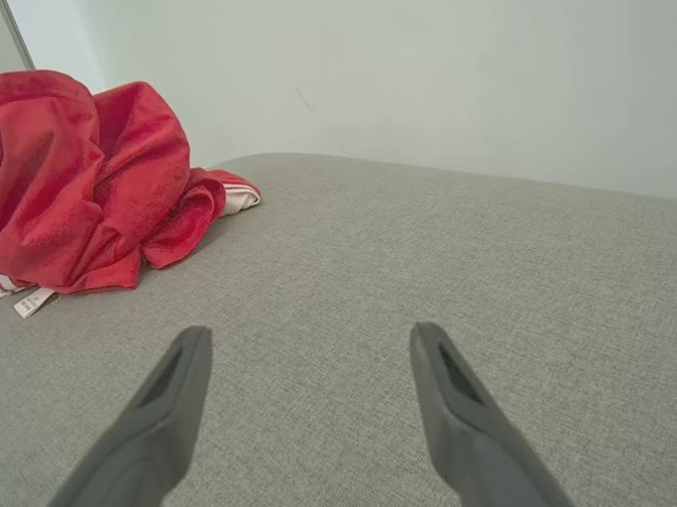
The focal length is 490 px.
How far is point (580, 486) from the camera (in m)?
0.168
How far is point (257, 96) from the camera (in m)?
0.750
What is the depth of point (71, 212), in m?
0.310
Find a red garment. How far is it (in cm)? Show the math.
Location: (57, 163)
Opposite edges: (68, 77), (86, 289)
Span in the image = sqrt((86 - 68)**2 + (289 - 77)**2) = 213 px
Actual span ~ 14.0 cm
Depth = focal length * actual span / span in the image = 490 * 14.0 / 213 = 32.2 cm
